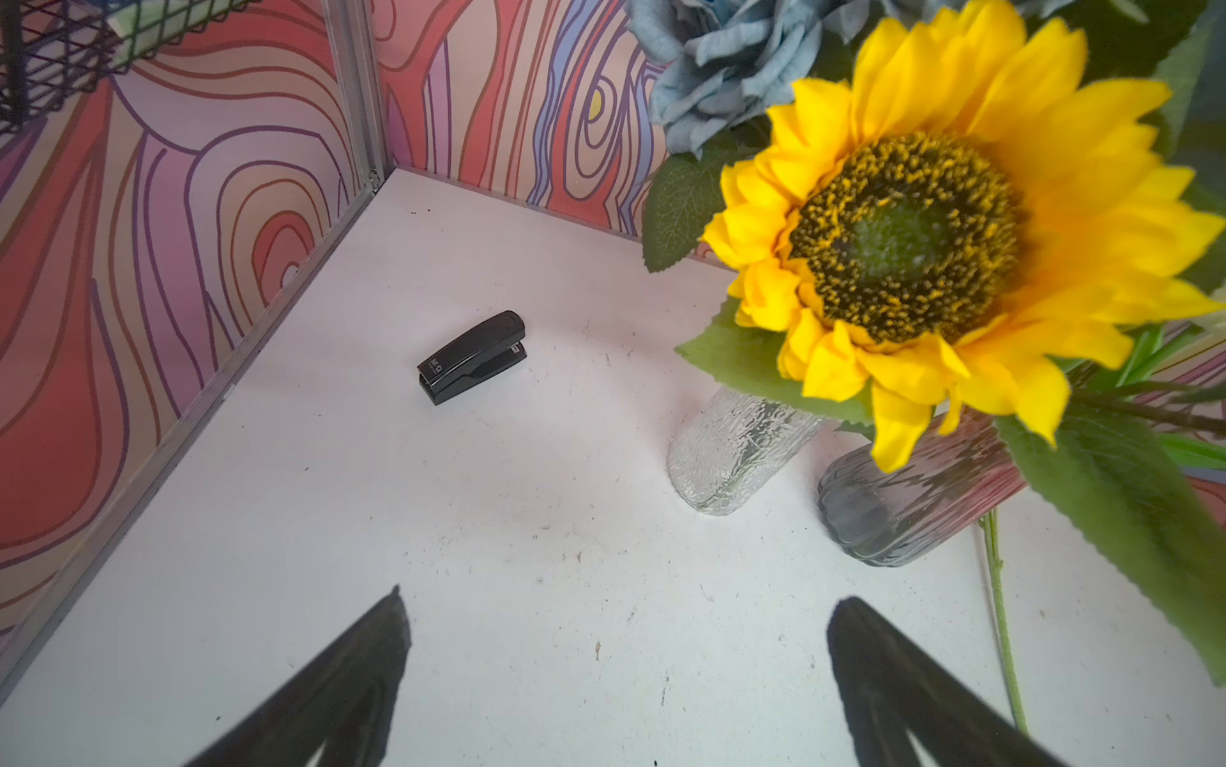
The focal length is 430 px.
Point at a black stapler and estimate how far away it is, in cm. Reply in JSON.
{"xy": [487, 349], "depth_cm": 38.9}
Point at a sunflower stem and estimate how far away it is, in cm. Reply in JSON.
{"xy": [1100, 401], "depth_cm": 15.7}
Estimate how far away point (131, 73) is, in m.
0.28
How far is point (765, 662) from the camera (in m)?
0.34
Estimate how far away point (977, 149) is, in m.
0.10
